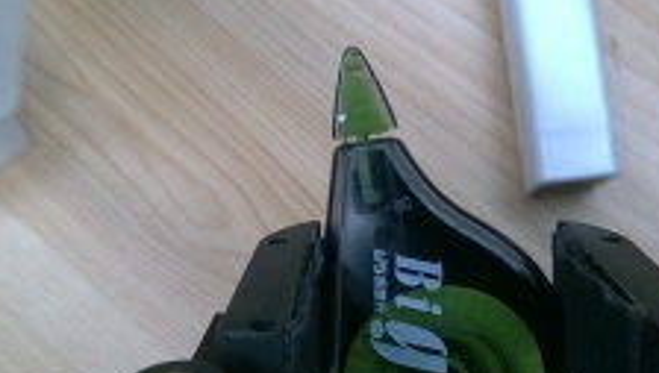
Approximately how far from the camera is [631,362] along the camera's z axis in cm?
7.1

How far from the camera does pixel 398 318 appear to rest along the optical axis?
0.09 meters

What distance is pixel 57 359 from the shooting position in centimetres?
16.9

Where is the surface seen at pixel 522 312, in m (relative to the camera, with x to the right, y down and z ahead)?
(0.027, 0.018, 0.088)

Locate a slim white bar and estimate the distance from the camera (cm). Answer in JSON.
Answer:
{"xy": [548, 36], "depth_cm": 15.2}

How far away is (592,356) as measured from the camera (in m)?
0.08

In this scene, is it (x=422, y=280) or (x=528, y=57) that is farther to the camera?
(x=528, y=57)

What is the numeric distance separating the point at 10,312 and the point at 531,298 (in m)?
0.14

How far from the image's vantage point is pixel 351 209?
0.303ft

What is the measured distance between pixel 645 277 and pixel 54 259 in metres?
0.15

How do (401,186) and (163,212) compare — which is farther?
(163,212)

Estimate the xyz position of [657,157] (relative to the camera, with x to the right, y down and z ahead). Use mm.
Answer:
(88, -8, 164)

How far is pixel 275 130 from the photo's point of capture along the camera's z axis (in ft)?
0.58

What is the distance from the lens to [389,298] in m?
0.09

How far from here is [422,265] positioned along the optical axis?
9.0cm

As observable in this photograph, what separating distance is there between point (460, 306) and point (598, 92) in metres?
0.09

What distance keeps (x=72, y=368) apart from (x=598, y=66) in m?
0.15

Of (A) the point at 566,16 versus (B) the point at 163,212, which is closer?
(A) the point at 566,16
